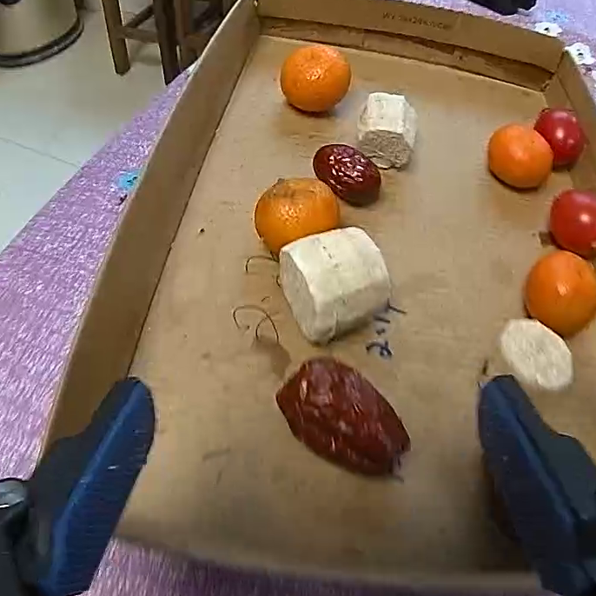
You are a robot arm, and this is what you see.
(1) Suppose you trimmed away the right half of the picture. Would most of the red tomato located at (580, 219) remain?
Solution: No.
(2) Which direction, left or right, should a viewer glance to move from the red tomato located at (580, 219) over to the orange located at (314, 78) in this picture?
Solution: Left.
